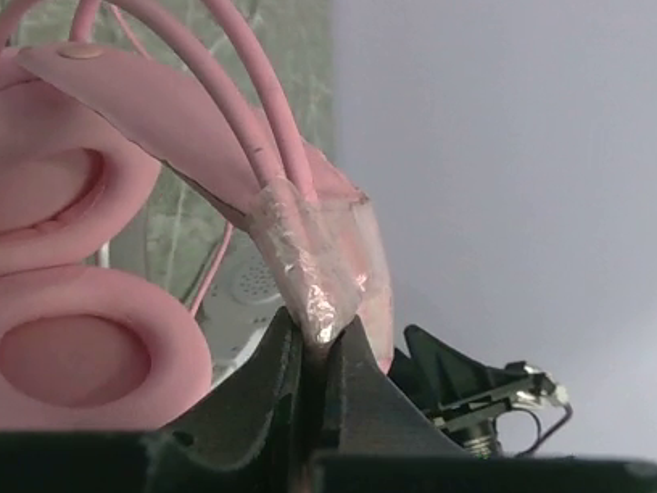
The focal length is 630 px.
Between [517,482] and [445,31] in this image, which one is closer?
[517,482]

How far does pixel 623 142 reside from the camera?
0.82 metres

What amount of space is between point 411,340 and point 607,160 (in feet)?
1.46

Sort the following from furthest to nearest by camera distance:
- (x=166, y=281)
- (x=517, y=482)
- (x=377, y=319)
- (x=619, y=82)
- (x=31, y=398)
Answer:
1. (x=619, y=82)
2. (x=166, y=281)
3. (x=31, y=398)
4. (x=377, y=319)
5. (x=517, y=482)

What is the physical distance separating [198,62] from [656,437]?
2.931ft

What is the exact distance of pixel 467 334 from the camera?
0.90 meters

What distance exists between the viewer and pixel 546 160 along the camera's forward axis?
855mm

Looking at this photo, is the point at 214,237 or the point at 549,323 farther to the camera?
the point at 549,323

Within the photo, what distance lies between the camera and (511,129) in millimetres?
866

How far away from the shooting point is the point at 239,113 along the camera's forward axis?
13.8 cm

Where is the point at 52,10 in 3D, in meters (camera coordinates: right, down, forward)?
(-0.148, -0.127, 0.342)

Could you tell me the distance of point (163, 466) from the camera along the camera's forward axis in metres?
0.04

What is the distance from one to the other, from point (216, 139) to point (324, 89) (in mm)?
710

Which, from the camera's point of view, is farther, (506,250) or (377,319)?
(506,250)

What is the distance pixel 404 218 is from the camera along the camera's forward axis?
915 mm

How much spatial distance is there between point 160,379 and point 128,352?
2.0 centimetres

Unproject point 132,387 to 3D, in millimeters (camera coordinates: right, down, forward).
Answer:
(-79, 57, 257)

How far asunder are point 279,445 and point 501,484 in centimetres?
4.8

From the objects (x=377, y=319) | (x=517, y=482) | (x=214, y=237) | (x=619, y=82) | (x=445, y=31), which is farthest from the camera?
(x=445, y=31)

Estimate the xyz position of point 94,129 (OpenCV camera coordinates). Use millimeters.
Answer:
(-81, -41, 222)

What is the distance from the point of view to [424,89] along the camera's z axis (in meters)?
0.90

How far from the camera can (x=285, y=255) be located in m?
0.13

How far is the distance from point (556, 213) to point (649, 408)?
0.29m
